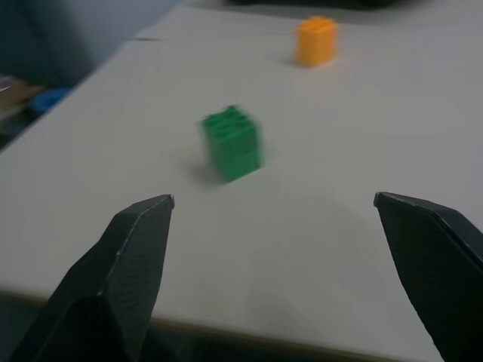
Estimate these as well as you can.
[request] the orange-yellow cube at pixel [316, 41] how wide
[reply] 0.044 meters
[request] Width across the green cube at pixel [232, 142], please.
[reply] 0.040 meters
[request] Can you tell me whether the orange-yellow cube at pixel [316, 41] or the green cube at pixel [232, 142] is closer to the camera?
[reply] the green cube
